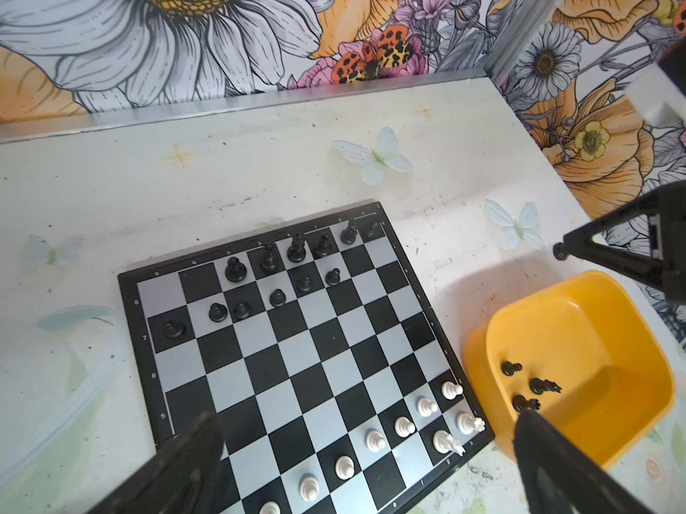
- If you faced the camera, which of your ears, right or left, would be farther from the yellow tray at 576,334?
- Right.
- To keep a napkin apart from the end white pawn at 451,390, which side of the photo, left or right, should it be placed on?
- Left.
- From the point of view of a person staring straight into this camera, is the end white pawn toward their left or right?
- Left.
